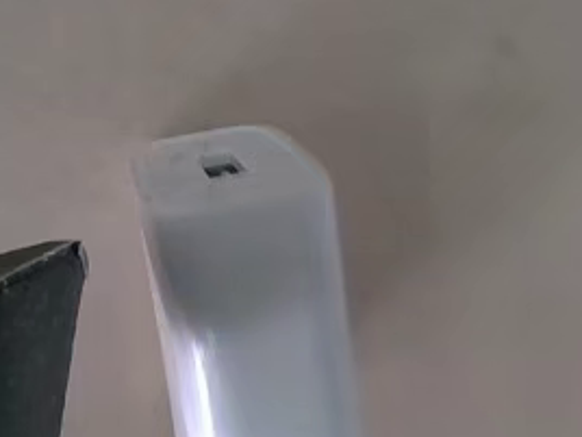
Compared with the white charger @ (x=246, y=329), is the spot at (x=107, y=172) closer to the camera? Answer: No.
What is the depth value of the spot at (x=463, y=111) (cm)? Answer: 14.7 cm.
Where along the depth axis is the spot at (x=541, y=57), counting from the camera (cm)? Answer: 15.0 cm.
